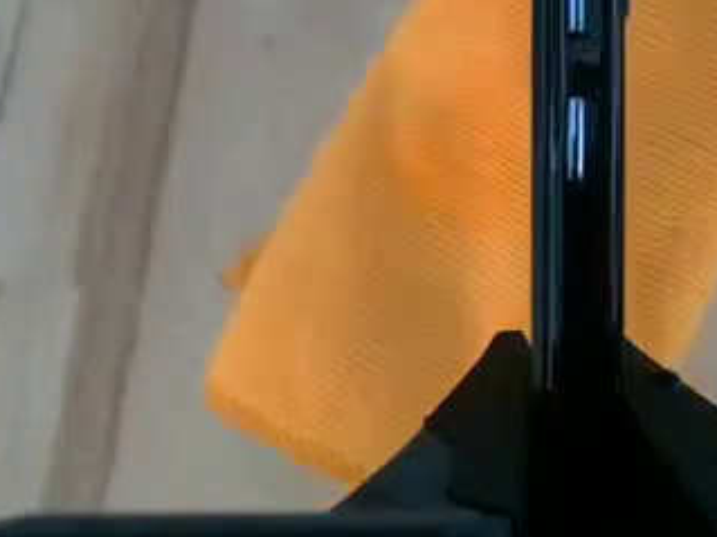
How far does the point at 342,153 lie from the point of view of this shot, in centimetres? Answer: 17.5cm
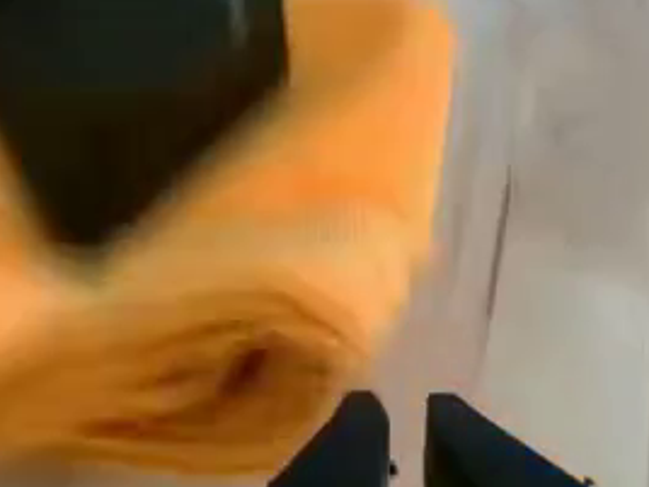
How far does the point at 381,265 lie from the point of view of this shot, in centimetres? Answer: 14.8cm
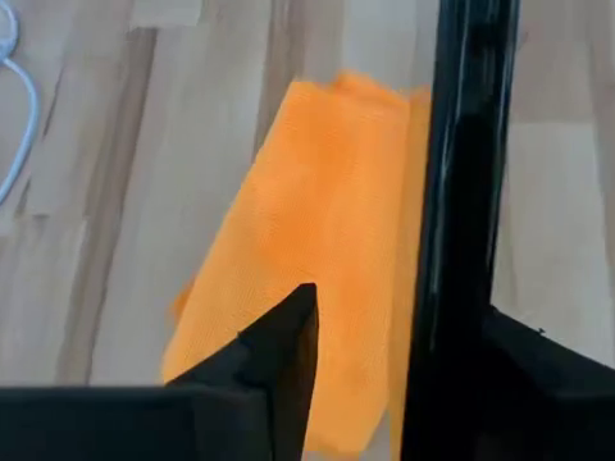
How far does the point at 136,311 lie from the point of view of this shot, in centimetres? Answer: 21.5cm
